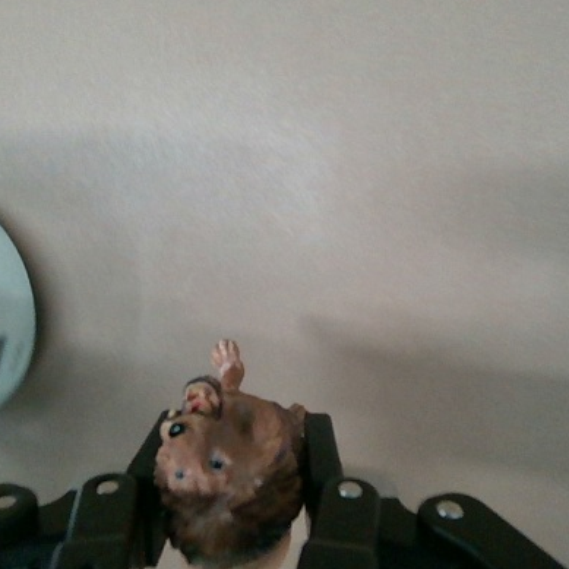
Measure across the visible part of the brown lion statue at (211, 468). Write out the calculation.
Real size ≈ 3.0 cm
Opposite edges: (155, 467), (300, 470)
Apparent size = √((300 − 155)² + (470 − 467)²) = 145 px
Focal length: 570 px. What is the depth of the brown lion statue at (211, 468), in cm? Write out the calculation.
Distance from the camera = focal length × real size / apparent size = 570 × 3.0 / 145 = 11.8 cm
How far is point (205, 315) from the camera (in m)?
0.24
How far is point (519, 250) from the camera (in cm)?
20.3
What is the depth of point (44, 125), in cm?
24.8
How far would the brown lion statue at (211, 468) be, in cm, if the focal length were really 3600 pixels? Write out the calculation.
Distance from the camera = focal length × real size / apparent size = 3600 × 3.0 / 145 = 74.5 cm
